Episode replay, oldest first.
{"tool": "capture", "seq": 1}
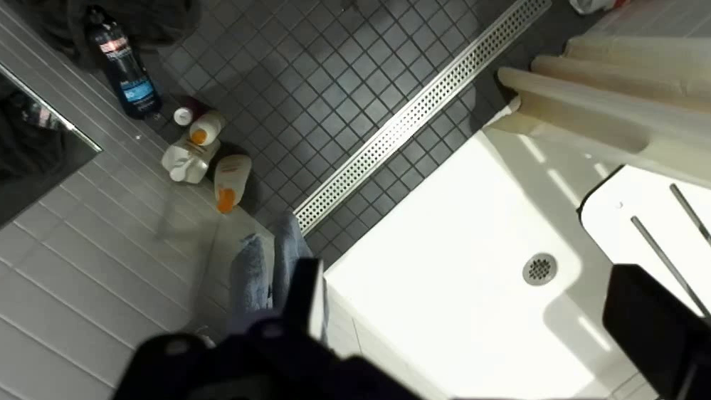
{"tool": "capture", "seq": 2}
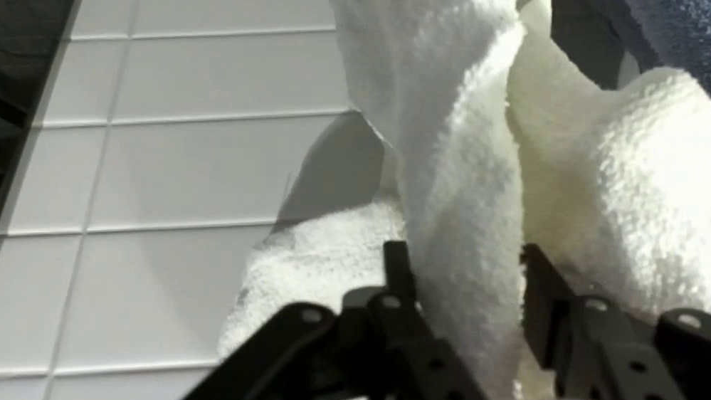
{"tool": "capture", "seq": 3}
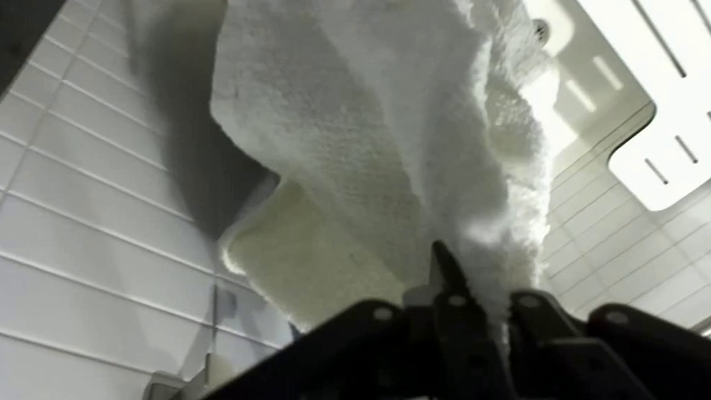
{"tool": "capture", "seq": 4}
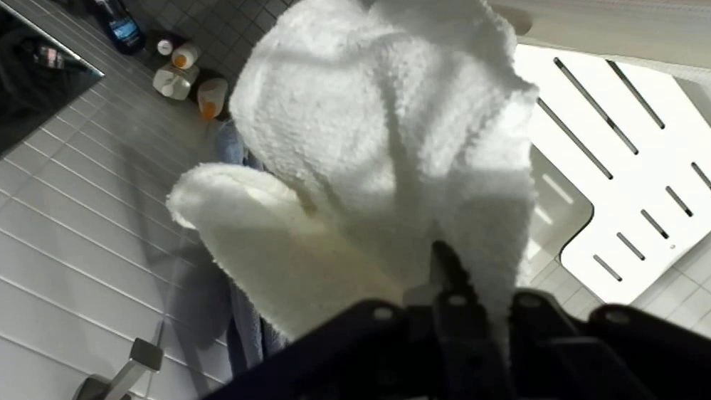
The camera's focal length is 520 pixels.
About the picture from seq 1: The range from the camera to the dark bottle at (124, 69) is 1.06 metres.
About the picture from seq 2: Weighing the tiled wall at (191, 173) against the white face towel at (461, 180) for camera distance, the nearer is the white face towel.
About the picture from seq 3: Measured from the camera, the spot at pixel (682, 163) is 1.42 metres away.
